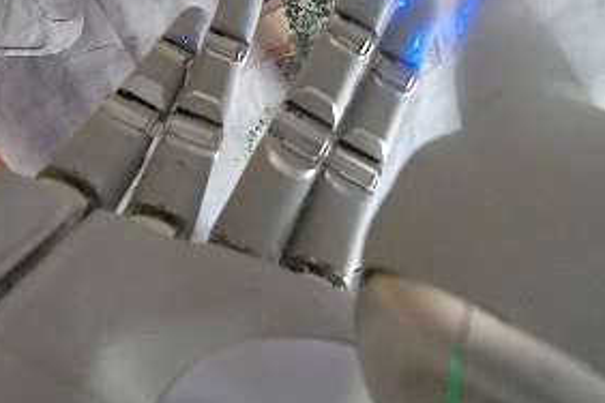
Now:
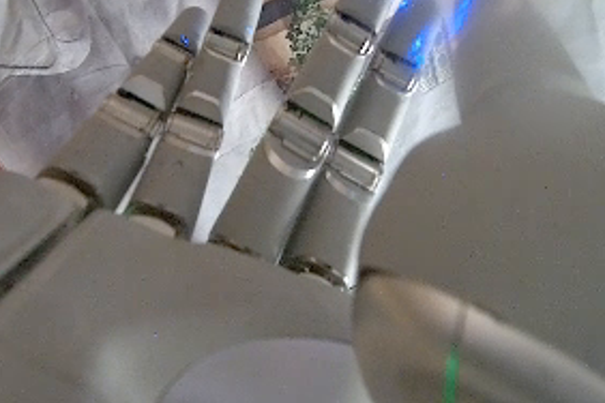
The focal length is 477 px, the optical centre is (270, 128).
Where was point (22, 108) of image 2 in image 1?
[14, 90]
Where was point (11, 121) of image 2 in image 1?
[3, 103]
